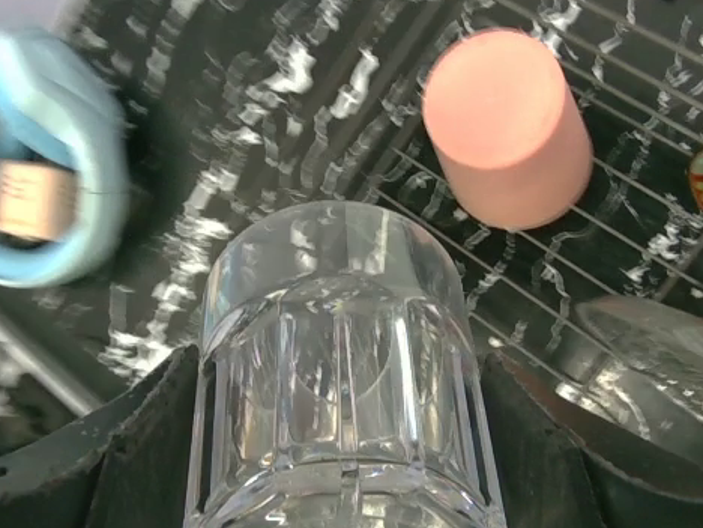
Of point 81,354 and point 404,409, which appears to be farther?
point 81,354

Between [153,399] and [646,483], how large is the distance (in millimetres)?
80

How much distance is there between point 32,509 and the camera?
60 mm

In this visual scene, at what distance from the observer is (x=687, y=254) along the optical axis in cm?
36.0

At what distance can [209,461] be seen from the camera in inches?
4.42

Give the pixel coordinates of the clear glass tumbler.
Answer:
(335,294)

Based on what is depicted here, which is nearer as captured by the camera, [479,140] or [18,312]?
[479,140]

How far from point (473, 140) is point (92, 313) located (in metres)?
0.390

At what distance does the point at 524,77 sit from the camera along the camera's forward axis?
251 mm

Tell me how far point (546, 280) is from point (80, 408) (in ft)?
1.304

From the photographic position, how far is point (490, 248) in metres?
0.401

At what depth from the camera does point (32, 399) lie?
0.522 metres

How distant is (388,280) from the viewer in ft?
0.466

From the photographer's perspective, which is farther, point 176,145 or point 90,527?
point 176,145

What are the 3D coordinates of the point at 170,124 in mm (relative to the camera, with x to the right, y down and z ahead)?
(-152, -117, 499)

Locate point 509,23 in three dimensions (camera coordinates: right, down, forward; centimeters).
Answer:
(10.9, -16.6, 40.9)

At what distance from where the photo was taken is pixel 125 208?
0.490m

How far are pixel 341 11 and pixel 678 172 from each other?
0.266 m
